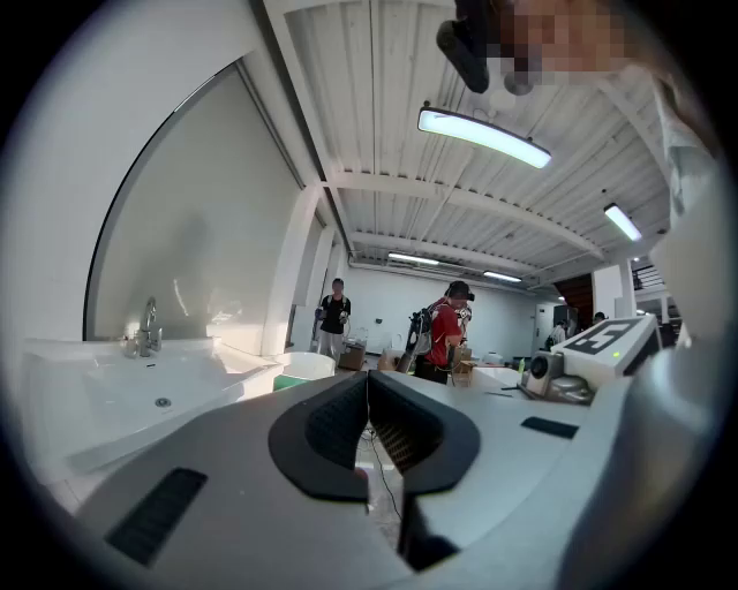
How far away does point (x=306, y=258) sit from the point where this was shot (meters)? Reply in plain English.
Estimated at 2.43 m.
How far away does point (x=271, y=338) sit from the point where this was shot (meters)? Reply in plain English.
Estimated at 1.61 m.
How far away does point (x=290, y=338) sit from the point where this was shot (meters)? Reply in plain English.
Estimated at 2.48 m.
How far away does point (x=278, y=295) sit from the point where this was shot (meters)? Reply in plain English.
Estimated at 1.67 m.
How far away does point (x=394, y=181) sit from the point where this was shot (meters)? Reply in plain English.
Estimated at 1.89 m.
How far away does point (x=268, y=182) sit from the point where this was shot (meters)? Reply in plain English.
Estimated at 1.24 m.
